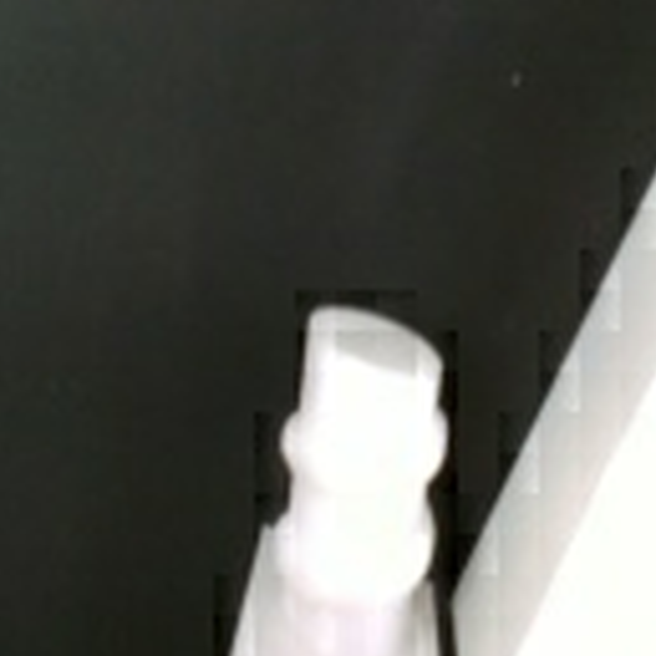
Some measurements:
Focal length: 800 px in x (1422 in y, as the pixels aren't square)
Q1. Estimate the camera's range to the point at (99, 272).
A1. Depth: 5.4 inches.

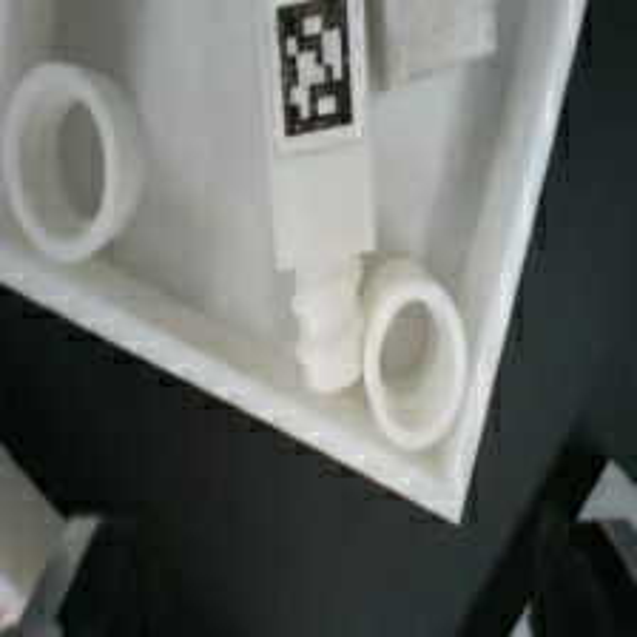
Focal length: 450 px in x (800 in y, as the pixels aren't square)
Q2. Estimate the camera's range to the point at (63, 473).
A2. Depth: 6.9 inches.

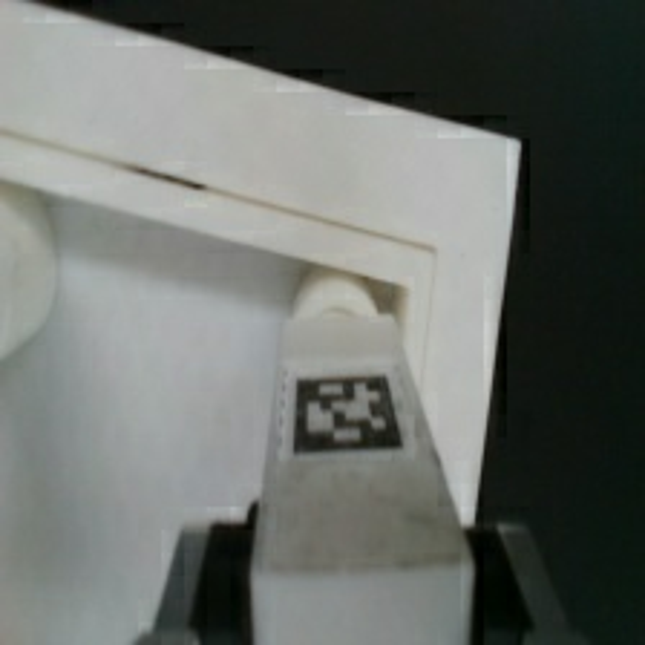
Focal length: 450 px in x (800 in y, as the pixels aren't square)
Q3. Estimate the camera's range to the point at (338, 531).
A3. Depth: 2.7 inches.

